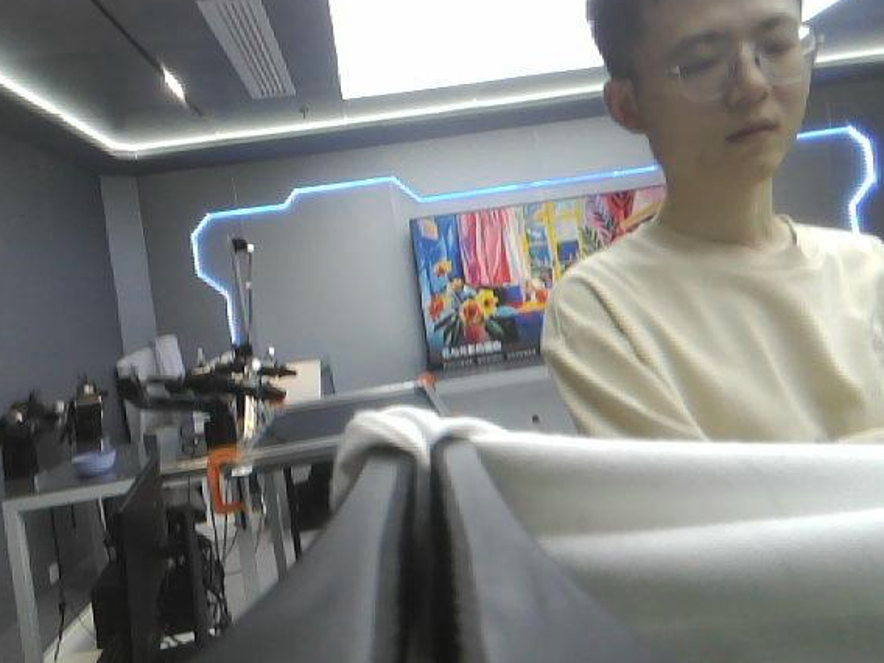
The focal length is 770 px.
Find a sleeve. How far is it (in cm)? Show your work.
Pixel: (615, 396)
Opposite edges: (569, 410), (636, 357)
Apparent span = sqrt((636 - 569)**2 + (410 - 357)**2) = 85 px
Real span ~ 8.0 cm
Distance from the camera = focal length * real span / apparent span = 770 * 8.0 / 85 = 72.5 cm
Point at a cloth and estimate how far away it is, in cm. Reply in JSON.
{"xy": [680, 335], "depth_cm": 73.6}
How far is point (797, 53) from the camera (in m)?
0.695
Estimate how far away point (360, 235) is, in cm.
508.8
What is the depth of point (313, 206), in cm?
506.3
